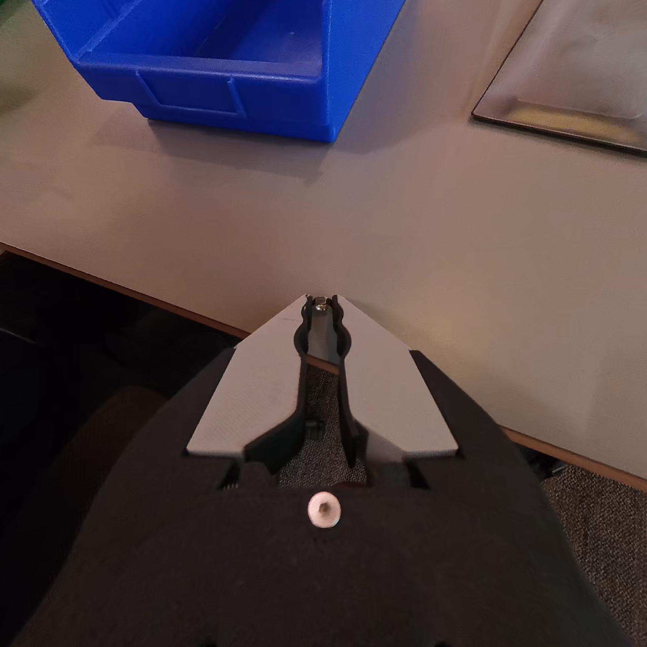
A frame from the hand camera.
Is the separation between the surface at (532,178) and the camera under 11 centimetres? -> no
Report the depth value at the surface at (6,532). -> around 20 centimetres
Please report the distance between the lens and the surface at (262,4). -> around 29 centimetres
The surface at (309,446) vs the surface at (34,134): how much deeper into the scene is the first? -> around 59 centimetres
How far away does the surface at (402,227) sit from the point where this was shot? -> around 17 centimetres
